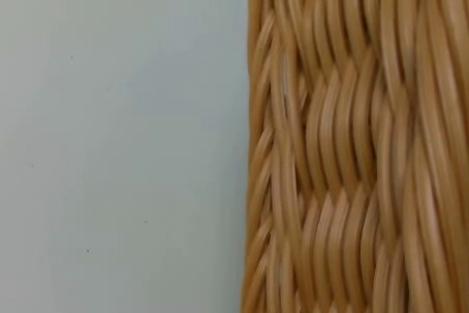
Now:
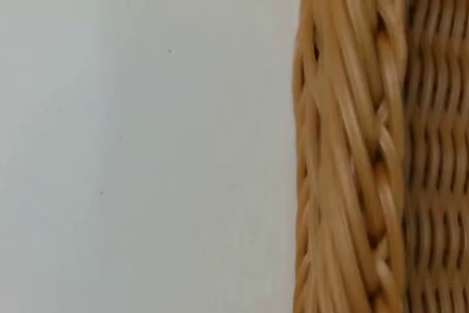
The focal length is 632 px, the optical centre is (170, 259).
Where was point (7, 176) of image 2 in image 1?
out of view
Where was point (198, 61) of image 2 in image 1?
out of view
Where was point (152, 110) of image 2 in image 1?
out of view
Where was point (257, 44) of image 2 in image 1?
out of view
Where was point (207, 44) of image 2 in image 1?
out of view
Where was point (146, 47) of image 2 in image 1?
out of view
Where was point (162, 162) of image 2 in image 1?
out of view
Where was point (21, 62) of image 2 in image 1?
out of view
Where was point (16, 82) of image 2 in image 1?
out of view
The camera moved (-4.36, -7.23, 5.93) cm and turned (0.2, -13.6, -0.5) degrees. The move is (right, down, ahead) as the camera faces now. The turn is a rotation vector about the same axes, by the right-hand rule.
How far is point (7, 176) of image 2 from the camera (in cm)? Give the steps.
In image 1: out of view, so can't triangulate
Depth ≈ 17.0 cm
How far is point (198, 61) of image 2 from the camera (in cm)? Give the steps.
In image 1: out of view, so can't triangulate
Depth ≈ 19.0 cm
